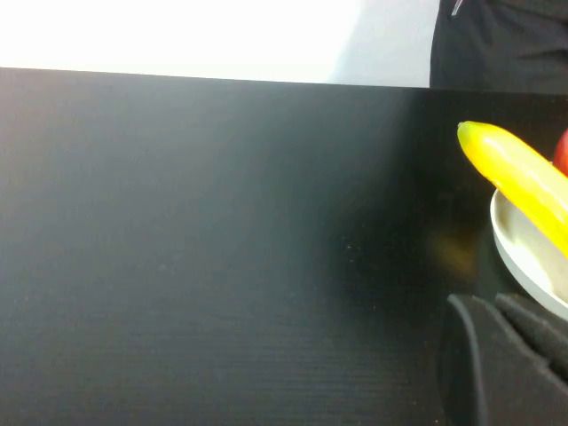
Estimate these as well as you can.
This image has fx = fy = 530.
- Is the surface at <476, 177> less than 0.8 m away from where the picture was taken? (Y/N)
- Y
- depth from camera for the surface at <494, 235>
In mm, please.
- 355 mm
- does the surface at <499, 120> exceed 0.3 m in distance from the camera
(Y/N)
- Y
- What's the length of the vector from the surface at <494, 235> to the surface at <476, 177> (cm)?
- 6.5 cm
